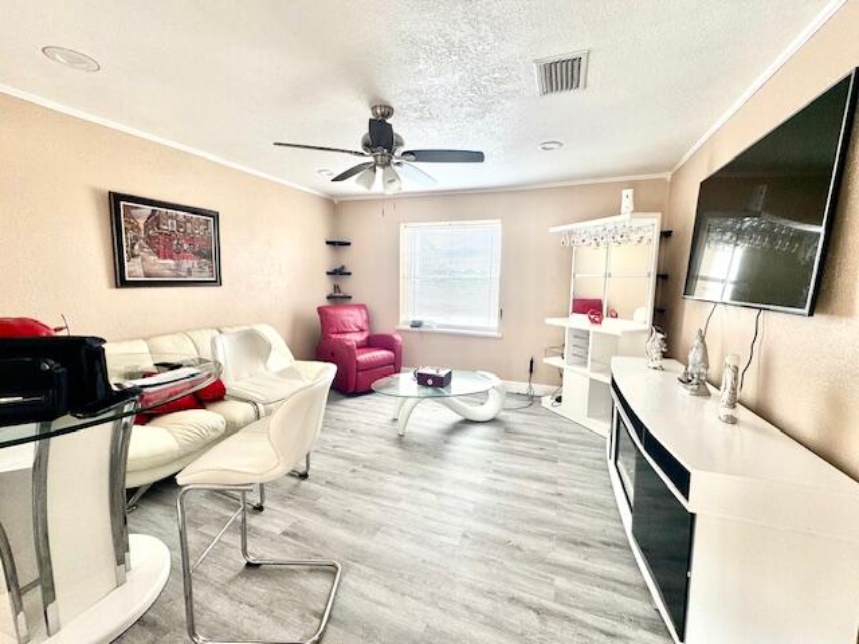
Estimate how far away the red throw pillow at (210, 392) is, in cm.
272.5
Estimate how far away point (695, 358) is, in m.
1.976
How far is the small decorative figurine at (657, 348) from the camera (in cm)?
256.1
